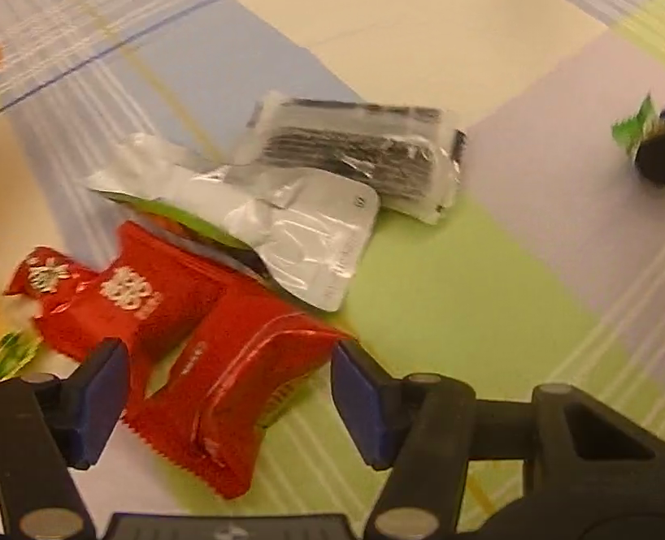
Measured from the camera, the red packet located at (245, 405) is 17.0 cm away.
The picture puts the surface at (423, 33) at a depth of 29.2 cm.
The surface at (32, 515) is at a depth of 6.0 cm.
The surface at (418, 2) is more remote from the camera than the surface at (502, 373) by 11.5 cm.
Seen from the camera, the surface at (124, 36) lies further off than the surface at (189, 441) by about 14.4 cm.
